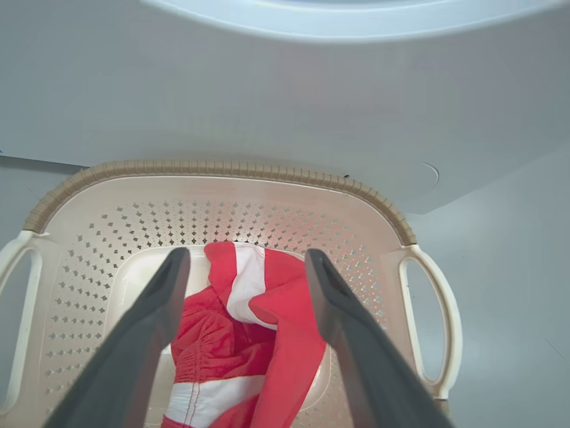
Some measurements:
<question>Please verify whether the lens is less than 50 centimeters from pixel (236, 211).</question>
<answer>Yep.</answer>
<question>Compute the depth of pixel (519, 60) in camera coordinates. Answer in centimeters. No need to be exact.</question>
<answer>18 centimeters.</answer>
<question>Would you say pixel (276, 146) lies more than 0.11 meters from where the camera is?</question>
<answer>Yep.</answer>
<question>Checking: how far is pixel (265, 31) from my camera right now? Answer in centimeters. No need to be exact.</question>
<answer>15 centimeters.</answer>
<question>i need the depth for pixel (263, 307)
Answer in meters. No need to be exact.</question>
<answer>0.22 meters.</answer>
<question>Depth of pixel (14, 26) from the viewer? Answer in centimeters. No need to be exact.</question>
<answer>13 centimeters.</answer>
